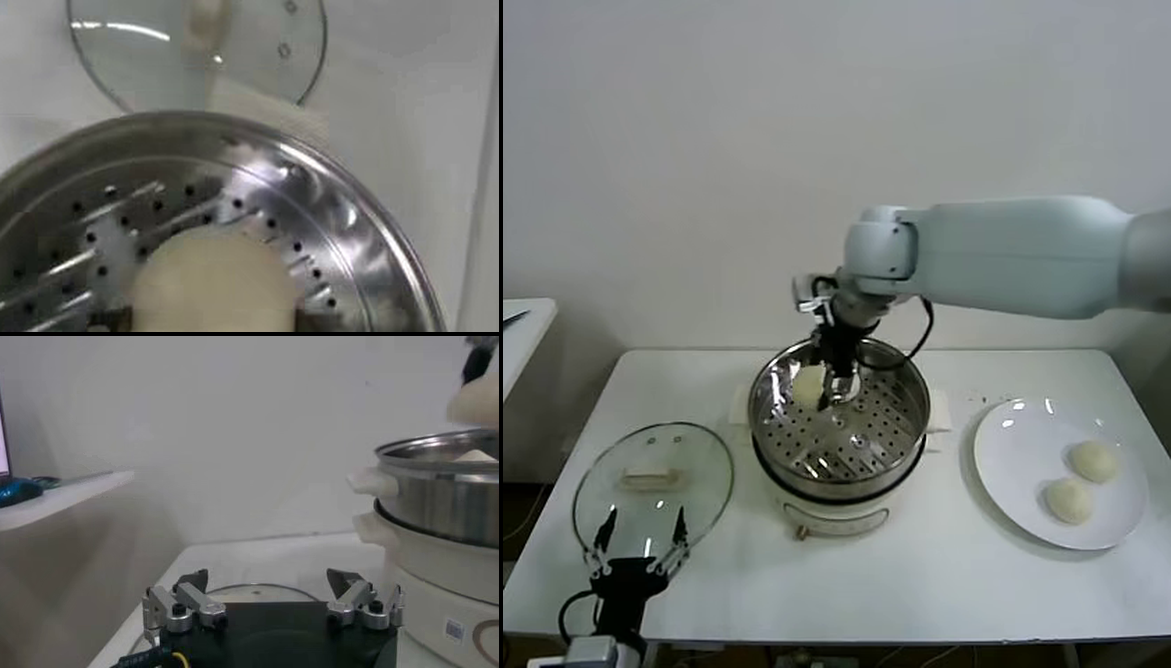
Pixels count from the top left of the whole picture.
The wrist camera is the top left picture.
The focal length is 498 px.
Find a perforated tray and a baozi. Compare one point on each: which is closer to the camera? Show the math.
Perforated tray: at (35, 309), depth ≈ 30.9 cm
Baozi: at (214, 293), depth ≈ 22.3 cm
Comparison: 22.3 < 30.9
Closer: baozi
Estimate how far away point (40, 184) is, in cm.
28.6
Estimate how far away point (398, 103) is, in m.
0.56
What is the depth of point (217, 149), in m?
0.32
